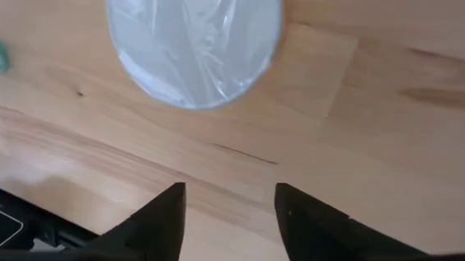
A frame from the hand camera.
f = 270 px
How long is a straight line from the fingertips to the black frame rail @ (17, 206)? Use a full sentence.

The gap between the jaw tips and the black frame rail @ (17, 206) is about 22.8 centimeters.

